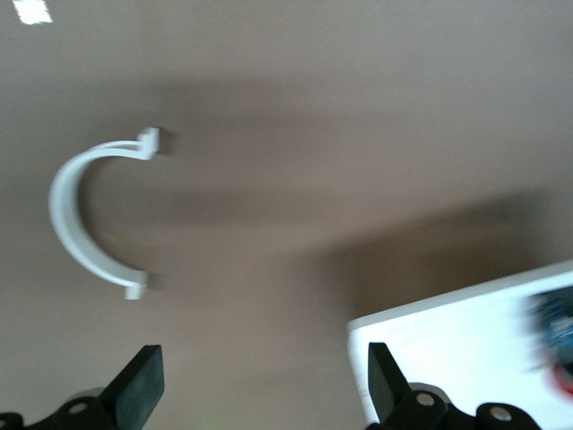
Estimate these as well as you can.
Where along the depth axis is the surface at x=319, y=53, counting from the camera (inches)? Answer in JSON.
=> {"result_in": 12.0}
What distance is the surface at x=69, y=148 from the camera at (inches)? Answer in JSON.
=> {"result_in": 13.6}
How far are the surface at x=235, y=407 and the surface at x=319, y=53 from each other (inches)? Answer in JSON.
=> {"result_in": 19.0}
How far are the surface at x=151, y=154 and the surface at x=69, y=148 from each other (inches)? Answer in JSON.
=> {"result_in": 3.4}
